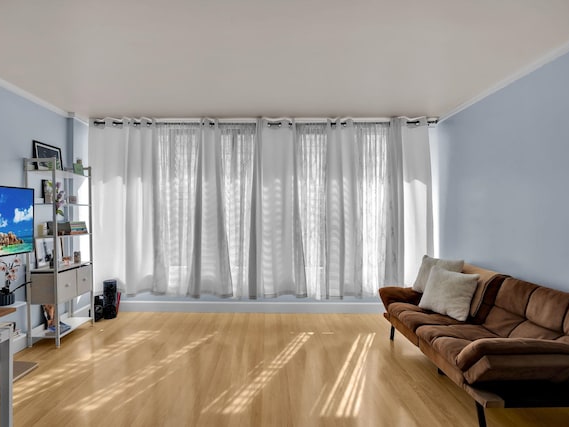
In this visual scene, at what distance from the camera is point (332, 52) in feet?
8.50

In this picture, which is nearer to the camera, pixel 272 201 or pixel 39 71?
pixel 39 71

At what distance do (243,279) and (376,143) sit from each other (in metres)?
2.53

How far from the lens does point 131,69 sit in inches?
112

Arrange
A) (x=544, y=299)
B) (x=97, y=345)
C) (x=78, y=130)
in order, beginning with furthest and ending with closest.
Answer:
(x=78, y=130), (x=97, y=345), (x=544, y=299)

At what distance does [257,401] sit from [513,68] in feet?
11.4

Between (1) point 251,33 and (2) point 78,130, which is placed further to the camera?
(2) point 78,130

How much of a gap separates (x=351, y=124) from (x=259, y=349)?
2966mm

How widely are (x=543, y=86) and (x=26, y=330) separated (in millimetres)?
5336

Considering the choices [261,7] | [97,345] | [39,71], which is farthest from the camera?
[97,345]

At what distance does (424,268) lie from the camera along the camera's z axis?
12.1 feet

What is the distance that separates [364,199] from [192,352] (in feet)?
9.08

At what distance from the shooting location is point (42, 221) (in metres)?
3.66

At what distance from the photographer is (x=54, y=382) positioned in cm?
267

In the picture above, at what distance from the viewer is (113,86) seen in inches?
128

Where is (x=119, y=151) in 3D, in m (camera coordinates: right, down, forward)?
(-2.19, -0.82, 4.38)

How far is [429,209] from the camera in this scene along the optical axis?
14.4 feet

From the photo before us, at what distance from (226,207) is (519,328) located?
331 centimetres

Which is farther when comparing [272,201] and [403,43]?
[272,201]

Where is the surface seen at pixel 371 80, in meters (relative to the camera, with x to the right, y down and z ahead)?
(0.83, -1.27, 3.17)

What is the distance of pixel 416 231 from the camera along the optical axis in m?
4.37

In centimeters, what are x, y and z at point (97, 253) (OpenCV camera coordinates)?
(-247, 53, 435)

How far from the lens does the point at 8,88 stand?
3.14 m
